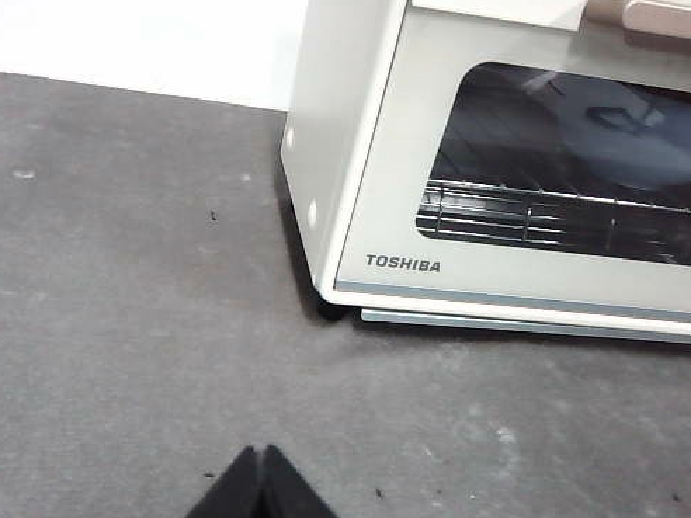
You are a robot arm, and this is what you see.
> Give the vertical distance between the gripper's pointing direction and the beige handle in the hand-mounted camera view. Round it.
In end-effector coordinates, the vertical delta from the gripper's pointing axis to the beige handle is 9 cm up.
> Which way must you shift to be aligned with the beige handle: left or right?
Measured against the claw, the beige handle lies right.
